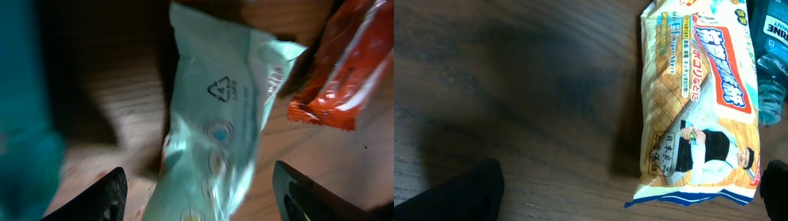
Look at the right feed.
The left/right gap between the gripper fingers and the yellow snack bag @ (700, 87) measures 4.9 centimeters to the right.
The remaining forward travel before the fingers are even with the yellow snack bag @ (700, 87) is 9.2 centimeters.
